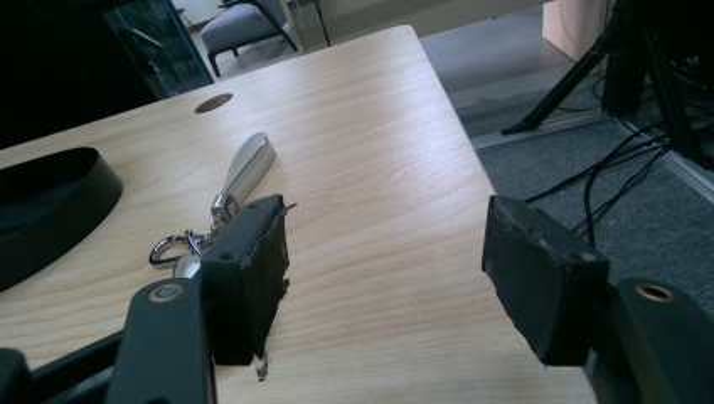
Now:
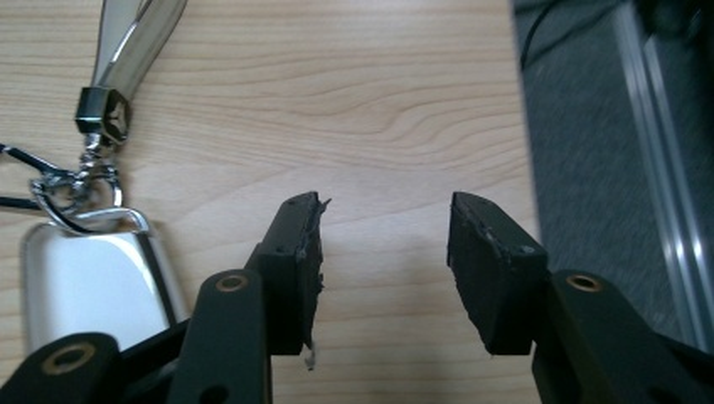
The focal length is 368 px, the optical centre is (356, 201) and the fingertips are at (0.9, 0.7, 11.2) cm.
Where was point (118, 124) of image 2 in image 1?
[231, 212]
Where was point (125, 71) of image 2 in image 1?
[239, 187]
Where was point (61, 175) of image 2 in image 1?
[199, 240]
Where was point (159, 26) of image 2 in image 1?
[259, 167]
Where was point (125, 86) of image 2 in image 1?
[238, 195]
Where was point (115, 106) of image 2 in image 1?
[231, 203]
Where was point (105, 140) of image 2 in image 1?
[224, 219]
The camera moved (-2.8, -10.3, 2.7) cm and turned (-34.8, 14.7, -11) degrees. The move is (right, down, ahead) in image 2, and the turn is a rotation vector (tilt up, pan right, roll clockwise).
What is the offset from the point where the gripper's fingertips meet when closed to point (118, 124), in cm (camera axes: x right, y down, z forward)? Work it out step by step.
In image 1: (231, 212)
Lens distortion: small
With the camera's turn undone = (231, 212) rotated by (34.8, -14.7, 11) degrees = (90, -109)
Disparity in y = -109 - 124 = -233 px
Pixels from centre = -109 - 201 = -310 px
Depth = (focal length * move down - pixels from centre * move ahead) / disparity = (368 * (-10.3) - (-310) * 2.7) / (-233) = (-3790.4 - (-837)) / (-233) = -2953.4 / (-233) = 12.7 cm
Right of the camera = (x - centre x) * depth / focal length = (118 - 356) * 12.7 / 368 = -8.2 cm
Down from the camera = (y - centre y) * depth / focal length = (124 - 201) * 12.7 / 368 = -2.7 cm
From the fingertips = (right, down, depth) - fingertips = (-8.2, -2.7, 12.7) - (0.9, 0.7, 11.2) = (-9.1, -3.4, 1.5) cm
Between the fingers? no
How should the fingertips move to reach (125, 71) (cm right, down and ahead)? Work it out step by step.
In image 1: (239, 187)
Lens distortion: small
With the camera's turn undone = (239, 187) rotated by (34.8, -14.7, 11) degrees = (99, -151)
Disparity in y = -151 - 71 = -222 px
Pixels from centre = -151 - 201 = -352 px
Depth = (focal length * move down - pixels from centre * move ahead) / disparity = (368 * (-10.3) - (-352) * 2.7) / (-222) = (-3790.4 - (-950.4)) / (-222) = -2840 / (-222) = 12.8 cm
Right of the camera = (x - centre x) * depth / focal length = (125 - 356) * 12.8 / 368 = -8.0 cm
Down from the camera = (y - centre y) * depth / focal length = (71 - 201) * 12.8 / 368 = -4.5 cm
From the fingertips = (right, down, depth) - fingertips = (-8.0, -4.5, 12.8) - (0.9, 0.7, 11.2) = (-8.9, -5.2, 1.6) cm
Between the fingers? no
